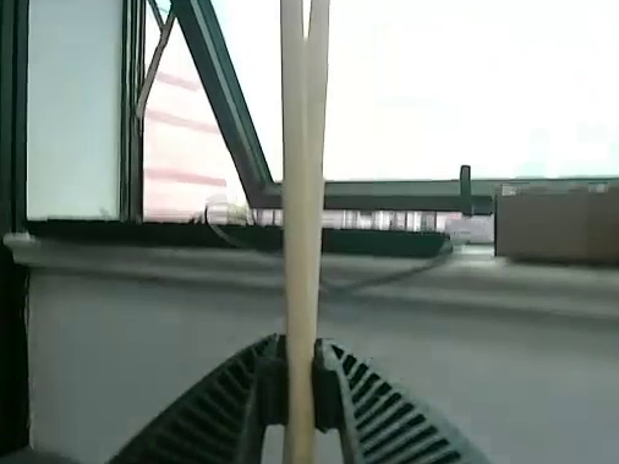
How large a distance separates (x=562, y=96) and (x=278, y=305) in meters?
0.398

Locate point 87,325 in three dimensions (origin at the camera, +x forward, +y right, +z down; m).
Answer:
(0.677, -0.262, 0.111)

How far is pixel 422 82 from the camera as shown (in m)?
0.700

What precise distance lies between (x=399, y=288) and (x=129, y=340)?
1.129 ft

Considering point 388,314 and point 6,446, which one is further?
point 6,446

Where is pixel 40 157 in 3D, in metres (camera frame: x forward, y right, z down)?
(0.817, -0.379, -0.106)

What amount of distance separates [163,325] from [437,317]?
1.031ft

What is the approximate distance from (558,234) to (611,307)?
0.061 m

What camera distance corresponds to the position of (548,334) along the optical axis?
39.7cm

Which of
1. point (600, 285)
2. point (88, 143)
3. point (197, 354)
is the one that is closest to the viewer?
point (600, 285)

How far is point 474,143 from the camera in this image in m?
0.663

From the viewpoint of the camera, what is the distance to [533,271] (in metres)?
0.389

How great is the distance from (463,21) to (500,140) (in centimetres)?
15.3

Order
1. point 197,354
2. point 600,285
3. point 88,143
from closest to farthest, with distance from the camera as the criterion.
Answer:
point 600,285, point 197,354, point 88,143

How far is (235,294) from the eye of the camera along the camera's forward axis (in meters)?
0.560

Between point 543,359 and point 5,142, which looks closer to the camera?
point 543,359

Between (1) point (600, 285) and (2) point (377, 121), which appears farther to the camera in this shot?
(2) point (377, 121)

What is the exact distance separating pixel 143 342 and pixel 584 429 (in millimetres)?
454

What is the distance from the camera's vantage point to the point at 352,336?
488 millimetres

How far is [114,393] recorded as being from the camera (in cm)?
65.5

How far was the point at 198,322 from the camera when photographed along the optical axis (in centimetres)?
58.8

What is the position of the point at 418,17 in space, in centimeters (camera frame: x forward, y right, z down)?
(69.5, 13.8, -27.0)

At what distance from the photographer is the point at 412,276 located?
442 mm
